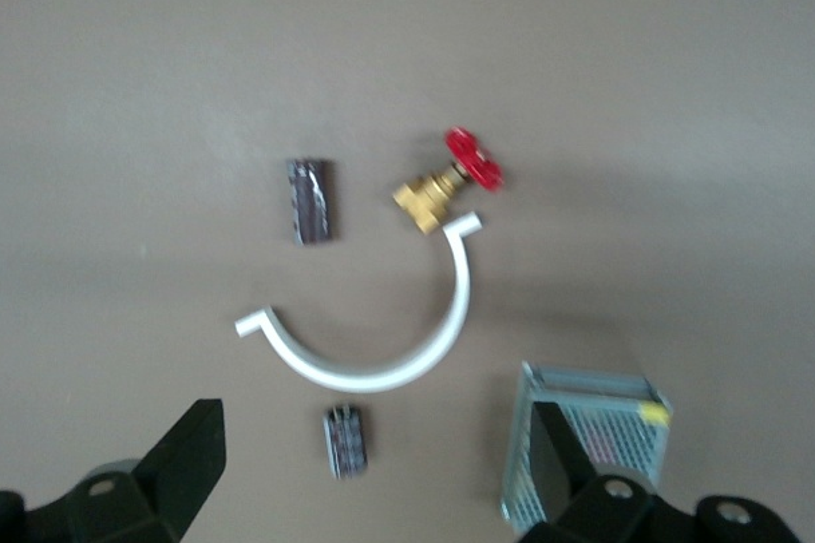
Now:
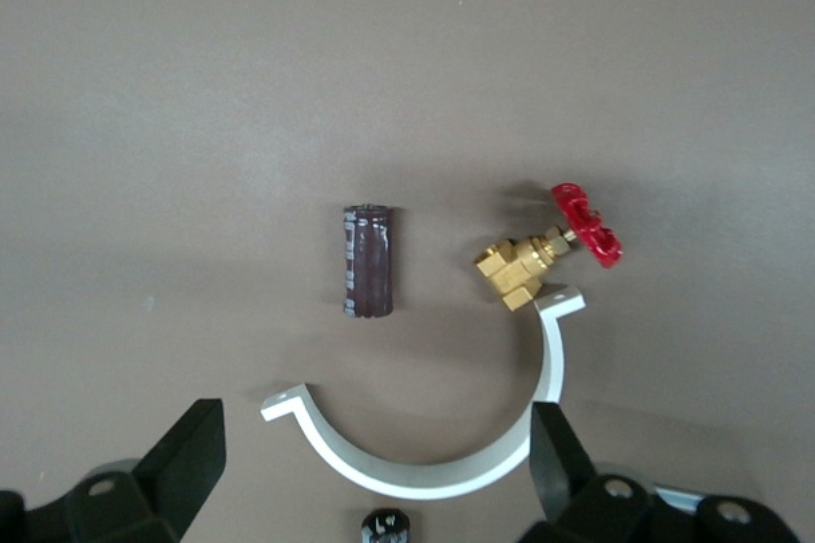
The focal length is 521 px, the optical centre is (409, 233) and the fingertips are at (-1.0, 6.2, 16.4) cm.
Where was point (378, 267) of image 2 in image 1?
[317, 208]
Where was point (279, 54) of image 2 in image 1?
[229, 45]
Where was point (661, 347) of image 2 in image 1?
[549, 256]
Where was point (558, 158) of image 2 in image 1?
[456, 111]
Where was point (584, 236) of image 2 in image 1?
[466, 166]
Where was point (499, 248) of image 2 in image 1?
[409, 184]
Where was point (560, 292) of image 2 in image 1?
[462, 217]
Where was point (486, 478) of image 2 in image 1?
[421, 369]
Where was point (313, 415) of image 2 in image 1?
[278, 330]
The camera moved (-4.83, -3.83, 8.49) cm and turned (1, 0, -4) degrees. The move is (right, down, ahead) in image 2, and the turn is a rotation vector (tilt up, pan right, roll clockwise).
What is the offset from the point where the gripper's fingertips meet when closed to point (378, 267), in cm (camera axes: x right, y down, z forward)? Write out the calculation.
In image 1: (317, 208)
Lens distortion: small
With the camera's turn undone = (317, 208) rotated by (-1, 0, 4) degrees = (319, 211)
Shift in x = 319 - 378 = -59 px
Pixels from centre = 319 - 409 = -90 px
Depth = (focal length * move right - pixels from centre * move ahead) / shift = (521 * (-4.83) - (-90) * 8.49) / (-59) = (-2516.43 - (-764.1)) / (-59) = -1752.33 / (-59) = 29.7 cm
Right of the camera = (x - centre x) * depth / focal length = (378 - 409) * 29.7 / 521 = -1.8 cm
Down from the camera = (y - centre y) * depth / focal length = (267 - 233) * 29.7 / 521 = 1.9 cm
Offset = (right, down, depth) - fingertips = (-1.8, 1.9, 29.7) - (-1.0, 6.2, 16.4) = (-0.8, -4.3, 13.3) cm
If I closed now, would that point be between the fingertips? no
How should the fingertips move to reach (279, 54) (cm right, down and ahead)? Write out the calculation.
In image 1: (229, 45)
Lens distortion: small
With the camera's turn undone = (229, 45) rotated by (-1, 0, 4) degrees = (243, 43)
Shift in x = 243 - 279 = -36 px
Pixels from centre = 243 - 409 = -166 px
Depth = (focal length * move right - pixels from centre * move ahead) / shift = (521 * (-4.83) - (-166) * 8.49) / (-36) = (-2516.43 - (-1409.34)) / (-36) = -1107.09 / (-36) = 30.8 cm
Right of the camera ~ -7.8 cm
Down from the camera ~ -10.7 cm
Offset = (right, down, depth) - fingertips = (-7.8, -10.7, 30.8) - (-1.0, 6.2, 16.4) = (-6.8, -16.9, 14.4) cm
If I closed now, would that point be between the fingertips? no
